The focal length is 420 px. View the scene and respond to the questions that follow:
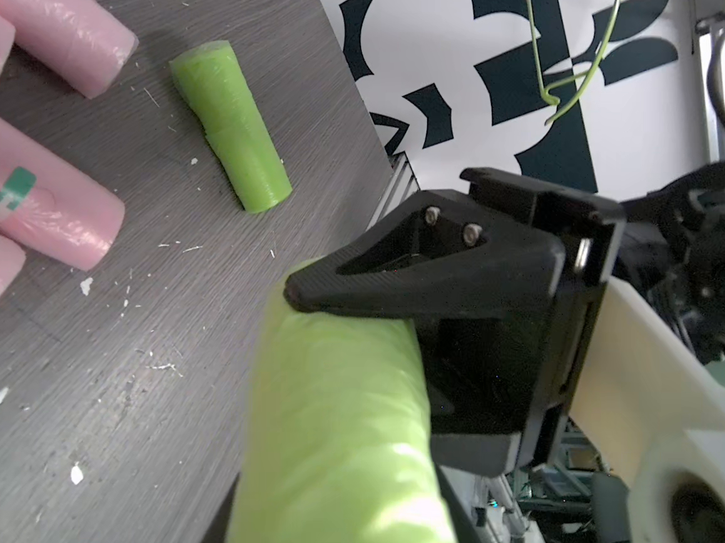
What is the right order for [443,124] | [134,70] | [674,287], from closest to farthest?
[674,287] → [134,70] → [443,124]

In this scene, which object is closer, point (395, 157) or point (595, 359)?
point (595, 359)

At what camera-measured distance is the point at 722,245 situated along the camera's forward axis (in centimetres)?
16.7

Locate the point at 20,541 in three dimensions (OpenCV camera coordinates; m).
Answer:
(-0.181, 0.133, 0.214)

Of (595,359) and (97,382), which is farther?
(97,382)

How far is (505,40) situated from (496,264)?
2.015ft

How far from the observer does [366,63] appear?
0.694 metres

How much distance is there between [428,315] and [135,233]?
25.4cm

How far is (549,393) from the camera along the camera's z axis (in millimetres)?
148

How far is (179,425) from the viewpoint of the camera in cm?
30.4

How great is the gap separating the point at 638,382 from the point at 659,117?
653 millimetres

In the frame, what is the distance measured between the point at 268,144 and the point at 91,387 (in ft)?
0.748

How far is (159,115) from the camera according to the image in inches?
12.79

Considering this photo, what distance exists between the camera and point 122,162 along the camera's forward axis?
0.292 metres

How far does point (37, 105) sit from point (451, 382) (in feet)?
0.942

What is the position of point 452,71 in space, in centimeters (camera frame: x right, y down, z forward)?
(14.1, -29.9, 66.6)

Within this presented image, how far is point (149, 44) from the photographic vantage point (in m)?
0.325

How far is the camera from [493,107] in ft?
2.234

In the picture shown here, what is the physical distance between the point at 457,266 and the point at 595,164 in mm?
682

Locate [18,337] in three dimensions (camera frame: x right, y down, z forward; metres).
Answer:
(-0.193, 0.034, 0.223)

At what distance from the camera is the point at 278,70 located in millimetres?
478

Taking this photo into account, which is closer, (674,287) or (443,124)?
(674,287)

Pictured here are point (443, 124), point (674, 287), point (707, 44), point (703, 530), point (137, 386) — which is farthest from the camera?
point (443, 124)
